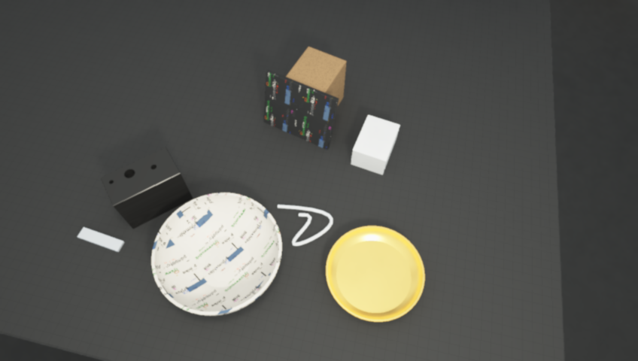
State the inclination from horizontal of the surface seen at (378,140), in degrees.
0

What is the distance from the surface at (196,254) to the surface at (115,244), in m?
0.123

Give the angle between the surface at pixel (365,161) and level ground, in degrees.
90

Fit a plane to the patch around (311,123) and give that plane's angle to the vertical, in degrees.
15

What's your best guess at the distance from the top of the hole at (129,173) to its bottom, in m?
0.012

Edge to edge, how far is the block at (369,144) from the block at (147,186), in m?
0.261

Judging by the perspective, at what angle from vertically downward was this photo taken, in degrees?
30

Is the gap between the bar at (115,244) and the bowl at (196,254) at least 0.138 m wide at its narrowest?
No

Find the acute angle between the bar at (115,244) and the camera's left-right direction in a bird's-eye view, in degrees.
19

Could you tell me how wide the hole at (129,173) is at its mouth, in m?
0.015

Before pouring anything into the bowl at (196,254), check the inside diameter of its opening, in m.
0.169

